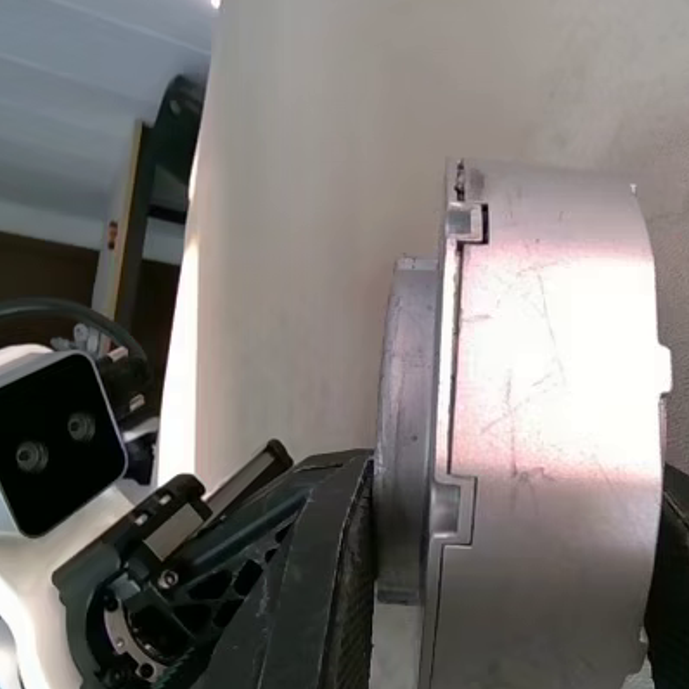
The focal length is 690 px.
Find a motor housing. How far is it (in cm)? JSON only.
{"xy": [546, 482], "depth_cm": 7.6}
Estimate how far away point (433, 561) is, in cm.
7.4
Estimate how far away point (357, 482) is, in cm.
8.9
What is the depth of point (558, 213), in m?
0.086
